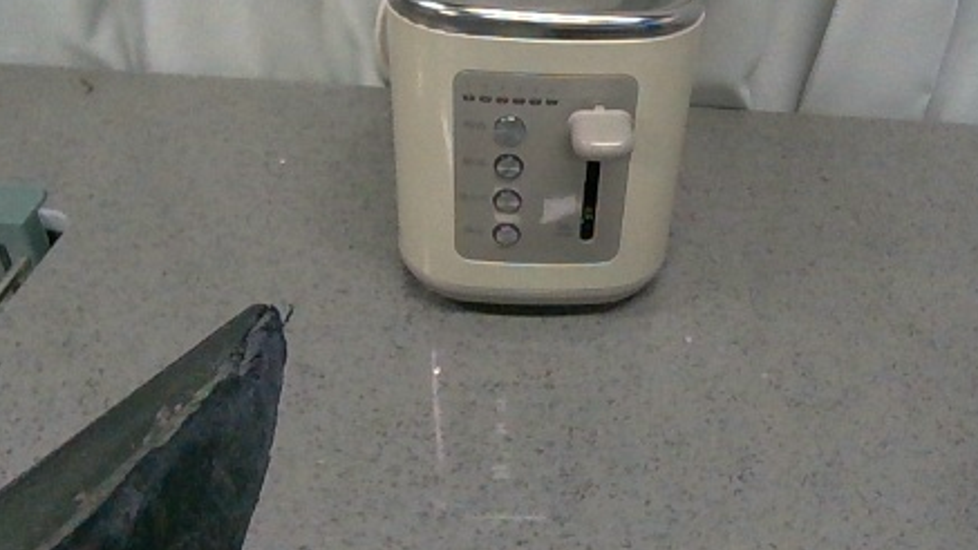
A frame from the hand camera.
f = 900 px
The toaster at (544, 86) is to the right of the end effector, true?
no
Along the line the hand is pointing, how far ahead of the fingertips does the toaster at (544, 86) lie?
approximately 0.288 meters
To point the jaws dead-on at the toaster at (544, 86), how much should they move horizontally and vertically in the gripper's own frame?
left by 0.018 meters, then down by 0.099 meters
